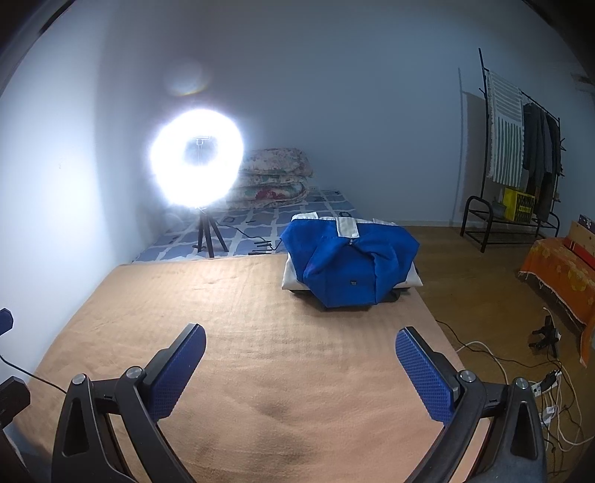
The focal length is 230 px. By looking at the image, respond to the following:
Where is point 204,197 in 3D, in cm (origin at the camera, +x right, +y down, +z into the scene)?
(-29.6, -18.3, 67.7)

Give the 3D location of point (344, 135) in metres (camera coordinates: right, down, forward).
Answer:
(0.335, -0.840, 1.447)

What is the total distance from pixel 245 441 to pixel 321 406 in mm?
122

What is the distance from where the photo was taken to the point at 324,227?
0.574 metres

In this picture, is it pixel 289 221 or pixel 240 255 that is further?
pixel 289 221

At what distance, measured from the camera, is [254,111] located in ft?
4.336

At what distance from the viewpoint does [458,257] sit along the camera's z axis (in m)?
1.274

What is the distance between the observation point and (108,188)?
588 millimetres

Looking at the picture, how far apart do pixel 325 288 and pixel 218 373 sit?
262mm

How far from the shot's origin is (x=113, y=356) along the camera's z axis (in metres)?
0.324

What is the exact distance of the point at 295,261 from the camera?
481 millimetres

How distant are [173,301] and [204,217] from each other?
30.0cm

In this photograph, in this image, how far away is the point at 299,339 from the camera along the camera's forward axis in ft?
1.336

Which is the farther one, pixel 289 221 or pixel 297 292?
pixel 289 221

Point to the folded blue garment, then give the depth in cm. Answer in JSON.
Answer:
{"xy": [351, 270], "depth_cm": 46.2}

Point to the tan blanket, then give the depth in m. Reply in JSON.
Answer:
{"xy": [260, 334], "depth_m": 0.420}

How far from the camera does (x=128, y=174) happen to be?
695mm

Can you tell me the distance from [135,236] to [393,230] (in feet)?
3.095

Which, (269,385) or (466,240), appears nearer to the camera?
(269,385)
